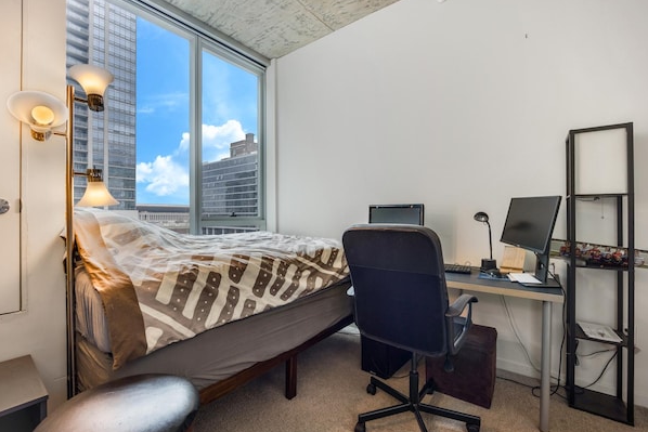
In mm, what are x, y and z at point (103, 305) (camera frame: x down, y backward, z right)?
(336, -1114, -824)

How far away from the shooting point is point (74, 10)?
2.47 metres

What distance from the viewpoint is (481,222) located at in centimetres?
234

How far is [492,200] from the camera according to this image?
2.31m

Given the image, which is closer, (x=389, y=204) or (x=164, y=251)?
(x=164, y=251)

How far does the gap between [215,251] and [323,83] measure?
2.40 meters

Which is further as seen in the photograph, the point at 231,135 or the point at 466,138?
the point at 231,135

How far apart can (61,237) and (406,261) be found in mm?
1761

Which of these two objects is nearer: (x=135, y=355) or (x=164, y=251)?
(x=135, y=355)

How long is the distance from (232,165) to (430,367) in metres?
3.00

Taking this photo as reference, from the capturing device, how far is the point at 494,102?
2.30 metres

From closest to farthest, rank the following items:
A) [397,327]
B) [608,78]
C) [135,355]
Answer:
1. [135,355]
2. [397,327]
3. [608,78]

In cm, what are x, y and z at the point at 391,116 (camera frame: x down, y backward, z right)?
(-94, -282, 64)

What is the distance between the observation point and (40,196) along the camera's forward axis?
59.6 inches

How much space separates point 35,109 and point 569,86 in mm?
3061

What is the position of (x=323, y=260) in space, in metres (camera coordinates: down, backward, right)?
(0.31, -2.06, 0.00)

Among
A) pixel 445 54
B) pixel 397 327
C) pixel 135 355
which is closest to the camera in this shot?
pixel 135 355

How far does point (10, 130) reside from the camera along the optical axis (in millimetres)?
1443

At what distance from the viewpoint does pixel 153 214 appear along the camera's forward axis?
2942 mm

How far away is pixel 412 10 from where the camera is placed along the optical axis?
2716mm

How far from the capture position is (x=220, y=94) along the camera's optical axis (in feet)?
11.7

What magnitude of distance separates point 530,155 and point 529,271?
0.83 m

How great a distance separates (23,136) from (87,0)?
73.5 inches
